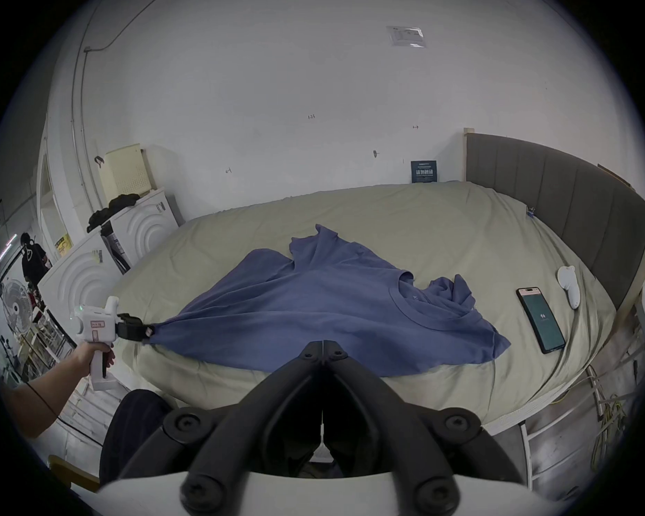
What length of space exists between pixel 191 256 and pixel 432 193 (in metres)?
1.111

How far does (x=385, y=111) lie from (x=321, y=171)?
54.9 cm

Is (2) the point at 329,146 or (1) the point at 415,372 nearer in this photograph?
(1) the point at 415,372

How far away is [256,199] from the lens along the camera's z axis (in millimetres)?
1301

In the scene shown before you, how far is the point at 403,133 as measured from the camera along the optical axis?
96.4cm

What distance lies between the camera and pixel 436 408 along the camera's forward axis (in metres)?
0.184

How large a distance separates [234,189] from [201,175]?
0.317 metres

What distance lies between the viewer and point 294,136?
1.049m

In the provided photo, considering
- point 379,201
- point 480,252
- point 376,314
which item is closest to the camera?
point 376,314

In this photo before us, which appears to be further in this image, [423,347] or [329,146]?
[329,146]

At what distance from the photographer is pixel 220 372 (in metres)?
0.278

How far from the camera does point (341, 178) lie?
1170mm

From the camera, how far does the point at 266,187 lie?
49.18 inches

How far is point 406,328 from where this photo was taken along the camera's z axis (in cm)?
28.4

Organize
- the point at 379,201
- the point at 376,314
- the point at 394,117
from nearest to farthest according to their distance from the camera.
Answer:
the point at 376,314
the point at 379,201
the point at 394,117

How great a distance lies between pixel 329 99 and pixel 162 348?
134.1 cm

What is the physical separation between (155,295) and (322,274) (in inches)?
23.78

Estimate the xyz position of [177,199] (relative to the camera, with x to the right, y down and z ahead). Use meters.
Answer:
(-1.258, -0.512, 1.351)

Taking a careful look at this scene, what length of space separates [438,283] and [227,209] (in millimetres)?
1463

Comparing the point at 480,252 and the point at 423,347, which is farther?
the point at 480,252

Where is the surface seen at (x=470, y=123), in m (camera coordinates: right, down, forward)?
(0.950, -0.871, 0.823)

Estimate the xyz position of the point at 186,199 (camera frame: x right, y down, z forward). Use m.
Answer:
(-1.140, -0.493, 1.347)

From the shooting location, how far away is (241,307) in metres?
0.381
